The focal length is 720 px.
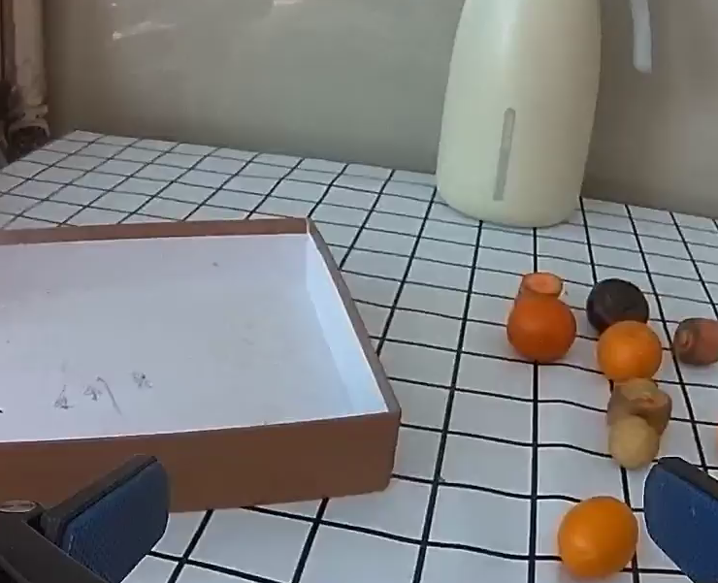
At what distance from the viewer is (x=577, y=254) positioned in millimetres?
571

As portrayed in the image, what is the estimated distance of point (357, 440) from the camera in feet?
0.993

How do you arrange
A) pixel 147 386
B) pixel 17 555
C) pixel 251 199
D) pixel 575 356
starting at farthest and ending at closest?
pixel 251 199 > pixel 575 356 > pixel 147 386 > pixel 17 555

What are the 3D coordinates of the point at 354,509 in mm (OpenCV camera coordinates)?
(-3, 97, 312)

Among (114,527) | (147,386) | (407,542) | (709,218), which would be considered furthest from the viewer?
(709,218)

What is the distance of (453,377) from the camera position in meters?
0.410

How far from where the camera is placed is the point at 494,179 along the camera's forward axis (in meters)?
0.588

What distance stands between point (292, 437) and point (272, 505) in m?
0.040

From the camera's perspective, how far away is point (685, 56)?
2.082 ft

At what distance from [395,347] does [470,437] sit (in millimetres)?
88

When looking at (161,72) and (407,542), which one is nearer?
(407,542)

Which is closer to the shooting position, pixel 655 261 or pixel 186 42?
pixel 655 261

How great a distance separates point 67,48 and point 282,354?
0.568 metres

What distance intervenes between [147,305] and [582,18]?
1.304ft

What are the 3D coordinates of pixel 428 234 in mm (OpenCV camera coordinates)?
(56, -46, 583)

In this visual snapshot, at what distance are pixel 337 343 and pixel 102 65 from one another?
0.549 m

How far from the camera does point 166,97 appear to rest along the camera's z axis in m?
0.775

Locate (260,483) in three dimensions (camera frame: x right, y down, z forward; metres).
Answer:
(-0.043, 0.082, 0.302)

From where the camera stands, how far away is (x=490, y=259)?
551 mm

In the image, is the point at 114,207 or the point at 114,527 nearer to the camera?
the point at 114,527

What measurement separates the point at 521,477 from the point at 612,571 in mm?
73

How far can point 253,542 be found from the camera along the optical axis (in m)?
0.289

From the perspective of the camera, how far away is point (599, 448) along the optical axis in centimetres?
35.6
